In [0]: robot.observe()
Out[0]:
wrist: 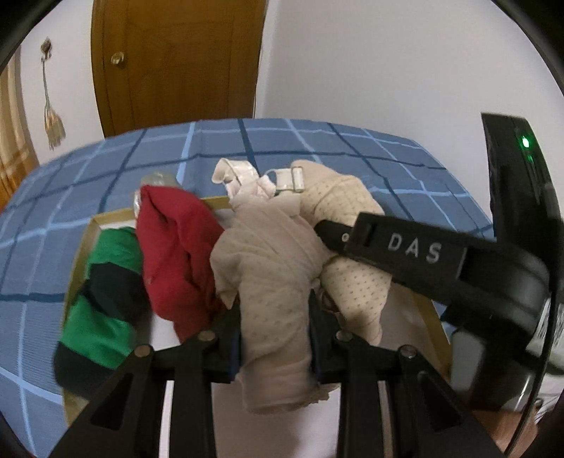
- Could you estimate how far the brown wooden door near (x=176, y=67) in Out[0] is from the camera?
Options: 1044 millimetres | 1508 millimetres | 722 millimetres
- 722 millimetres
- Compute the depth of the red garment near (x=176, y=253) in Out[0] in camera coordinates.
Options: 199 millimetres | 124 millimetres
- 124 millimetres
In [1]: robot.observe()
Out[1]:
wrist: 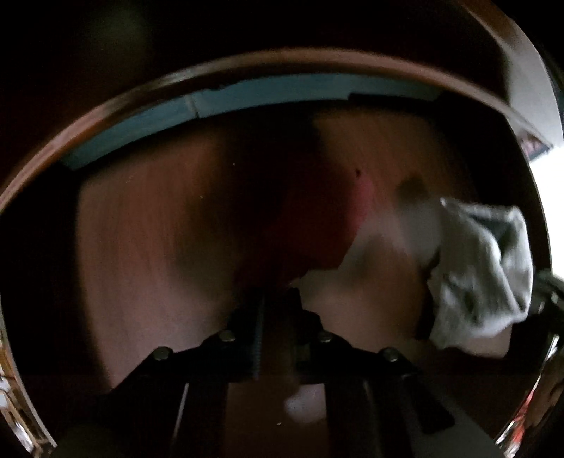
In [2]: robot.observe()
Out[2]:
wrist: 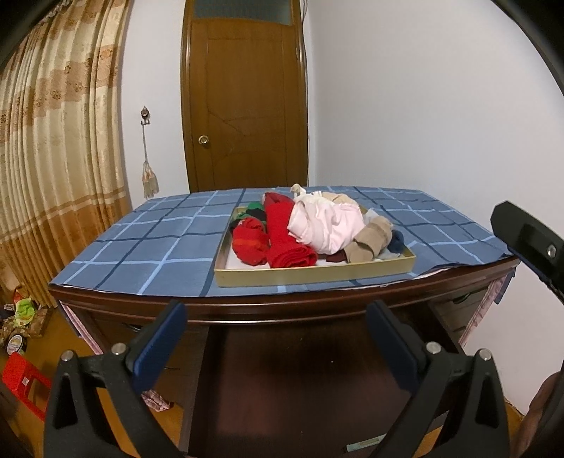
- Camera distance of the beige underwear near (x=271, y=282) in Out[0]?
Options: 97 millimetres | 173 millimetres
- 97 millimetres
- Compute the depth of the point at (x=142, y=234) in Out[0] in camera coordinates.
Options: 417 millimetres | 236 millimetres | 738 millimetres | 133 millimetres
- 133 millimetres
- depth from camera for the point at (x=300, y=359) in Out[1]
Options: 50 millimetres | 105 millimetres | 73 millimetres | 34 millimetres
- 73 millimetres
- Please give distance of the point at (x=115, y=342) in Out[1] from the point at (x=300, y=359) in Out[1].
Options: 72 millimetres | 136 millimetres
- 136 millimetres
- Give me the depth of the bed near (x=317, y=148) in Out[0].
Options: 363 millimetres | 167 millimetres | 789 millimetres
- 363 millimetres
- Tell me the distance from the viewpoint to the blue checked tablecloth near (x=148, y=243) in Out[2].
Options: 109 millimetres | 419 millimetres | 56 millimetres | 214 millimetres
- 419 millimetres
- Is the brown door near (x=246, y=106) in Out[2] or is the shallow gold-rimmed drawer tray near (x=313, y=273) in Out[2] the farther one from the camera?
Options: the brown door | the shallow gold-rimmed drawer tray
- the brown door
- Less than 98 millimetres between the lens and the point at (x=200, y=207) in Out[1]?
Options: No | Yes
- No
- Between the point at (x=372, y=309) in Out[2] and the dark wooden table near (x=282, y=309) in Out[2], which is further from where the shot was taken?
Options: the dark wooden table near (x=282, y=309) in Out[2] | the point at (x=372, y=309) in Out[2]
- the dark wooden table near (x=282, y=309) in Out[2]
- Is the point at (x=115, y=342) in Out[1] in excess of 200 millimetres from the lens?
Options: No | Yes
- No
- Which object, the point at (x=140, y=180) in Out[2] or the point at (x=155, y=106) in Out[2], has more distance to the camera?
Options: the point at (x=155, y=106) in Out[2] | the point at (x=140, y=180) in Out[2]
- the point at (x=140, y=180) in Out[2]
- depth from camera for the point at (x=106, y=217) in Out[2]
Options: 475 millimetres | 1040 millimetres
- 1040 millimetres
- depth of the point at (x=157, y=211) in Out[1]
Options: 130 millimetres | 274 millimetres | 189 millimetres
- 130 millimetres
